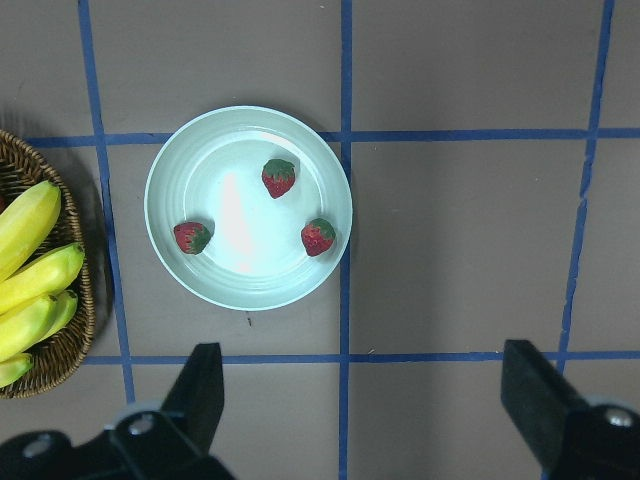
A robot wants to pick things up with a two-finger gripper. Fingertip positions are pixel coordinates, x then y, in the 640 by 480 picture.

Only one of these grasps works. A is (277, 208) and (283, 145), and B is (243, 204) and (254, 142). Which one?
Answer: A

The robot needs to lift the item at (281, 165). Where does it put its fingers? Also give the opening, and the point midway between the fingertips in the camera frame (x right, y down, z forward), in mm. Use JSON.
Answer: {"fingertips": [[256, 158], [300, 193]], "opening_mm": 54, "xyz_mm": [-48, -61, 457]}

